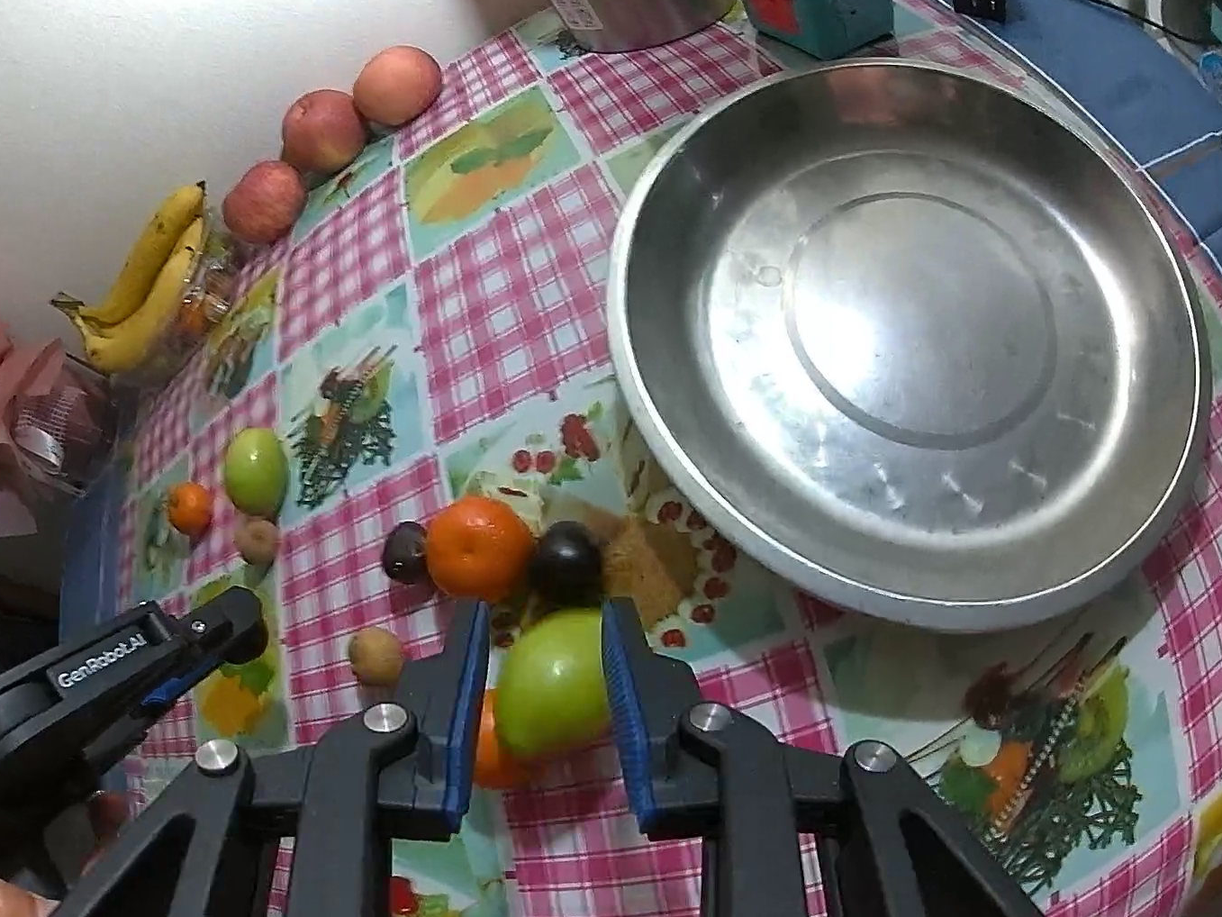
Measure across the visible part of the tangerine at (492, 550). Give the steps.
True span ≈ 3.7 cm
Edge pixels: (427, 538), (528, 557)
Span in pixels = √((528 − 427)² + (557 − 538)²) = 103 px
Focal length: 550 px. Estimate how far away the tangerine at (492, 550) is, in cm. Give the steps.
Depth = focal length × true span / span in pixels = 550 × 3.7 / 103 = 19.8 cm
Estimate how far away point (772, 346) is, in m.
0.188
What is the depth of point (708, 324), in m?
0.200
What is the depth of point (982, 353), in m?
0.146
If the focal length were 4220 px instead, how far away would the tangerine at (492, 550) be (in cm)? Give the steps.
Depth = focal length × true span / span in pixels = 4220 × 3.7 / 103 = 151.6 cm
